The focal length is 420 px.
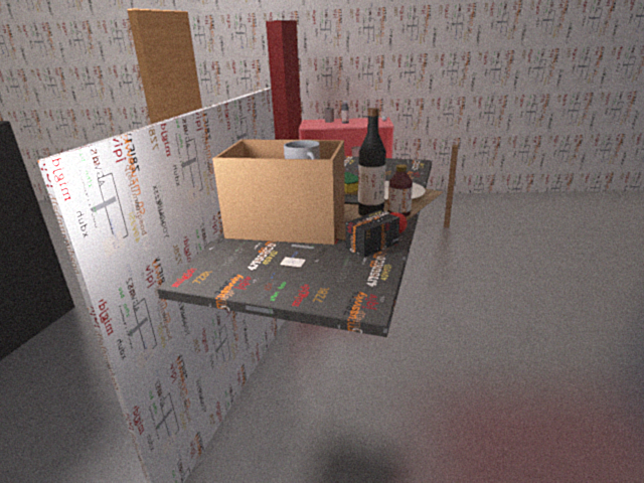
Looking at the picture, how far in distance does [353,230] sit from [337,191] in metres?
0.134

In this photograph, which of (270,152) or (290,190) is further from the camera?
(270,152)

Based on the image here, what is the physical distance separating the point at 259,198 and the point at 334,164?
21.0 cm

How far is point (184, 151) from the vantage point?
1283 mm

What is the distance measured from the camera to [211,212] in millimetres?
1469

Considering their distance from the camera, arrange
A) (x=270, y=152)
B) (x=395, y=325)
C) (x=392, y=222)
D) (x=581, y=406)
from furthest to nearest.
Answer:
(x=395, y=325) → (x=581, y=406) → (x=270, y=152) → (x=392, y=222)

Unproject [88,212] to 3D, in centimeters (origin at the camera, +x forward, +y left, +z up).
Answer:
(95.9, 53.8, 6.6)

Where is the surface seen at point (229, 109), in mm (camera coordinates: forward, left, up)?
(1512, 332, 477)

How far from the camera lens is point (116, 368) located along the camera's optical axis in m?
1.099

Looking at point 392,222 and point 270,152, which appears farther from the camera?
point 270,152

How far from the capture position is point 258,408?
1767 millimetres

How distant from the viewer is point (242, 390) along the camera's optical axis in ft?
6.083

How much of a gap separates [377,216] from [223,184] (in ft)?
1.302

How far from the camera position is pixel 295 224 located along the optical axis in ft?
3.544

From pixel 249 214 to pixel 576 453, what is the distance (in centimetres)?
146.3

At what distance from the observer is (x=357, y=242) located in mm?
1015

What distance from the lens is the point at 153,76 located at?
1.989 metres

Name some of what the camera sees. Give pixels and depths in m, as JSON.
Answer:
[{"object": "bottle", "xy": [399, 191], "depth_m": 1.191}, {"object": "box", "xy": [371, 232], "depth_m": 1.001}]
